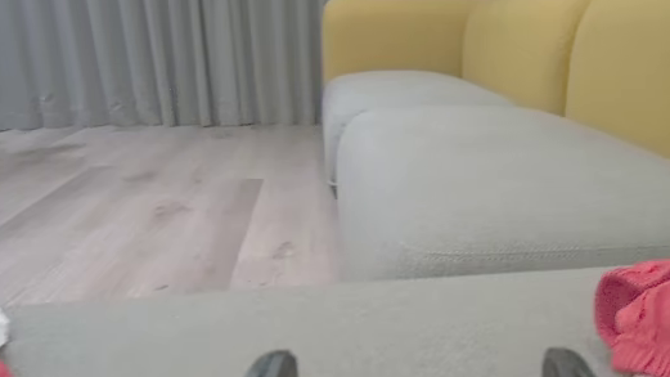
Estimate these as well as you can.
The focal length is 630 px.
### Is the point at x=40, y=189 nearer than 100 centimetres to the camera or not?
No.

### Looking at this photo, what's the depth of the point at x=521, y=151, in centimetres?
Somewhere near 100 centimetres.

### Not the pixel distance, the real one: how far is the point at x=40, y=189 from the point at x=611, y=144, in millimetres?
The distance is about 2022 millimetres.

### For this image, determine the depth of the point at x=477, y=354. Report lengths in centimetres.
Depth: 34 centimetres.

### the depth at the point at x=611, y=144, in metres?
I'd say 1.11 metres.

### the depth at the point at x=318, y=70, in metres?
About 3.81 metres from the camera.

